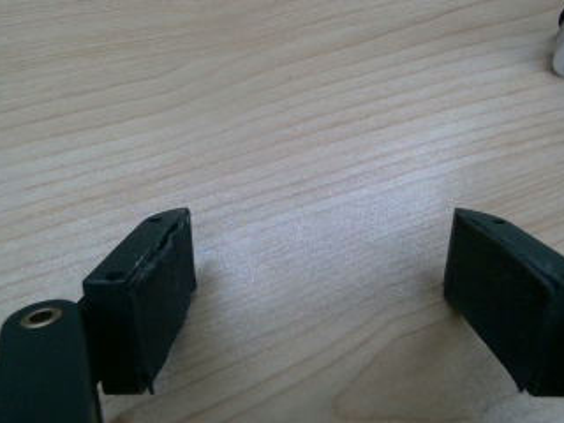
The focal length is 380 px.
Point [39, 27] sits 0.162m from the camera.
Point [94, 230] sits 0.116m from the camera.
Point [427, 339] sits 0.101m from the camera.
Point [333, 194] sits 0.122m from the camera.
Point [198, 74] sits 0.148m from the camera.
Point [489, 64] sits 0.150m from the camera.
